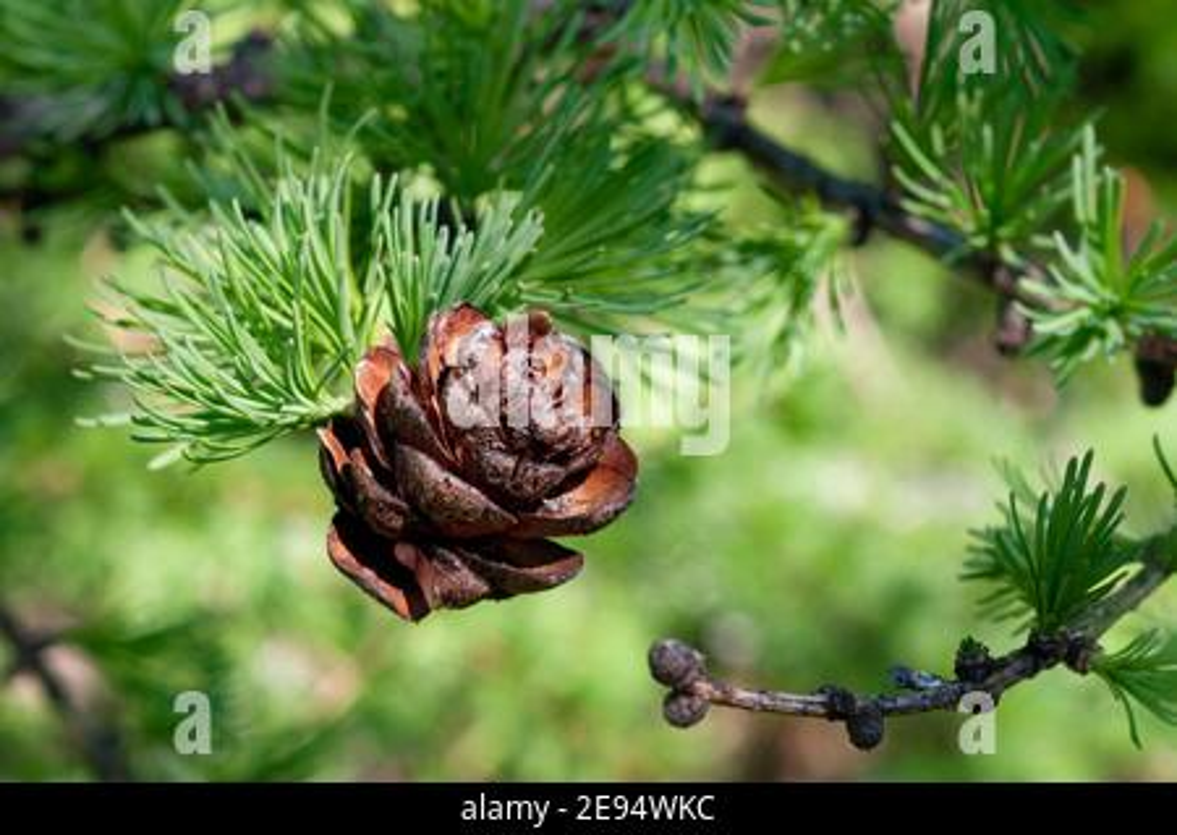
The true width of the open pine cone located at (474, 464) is 2.5 cm.
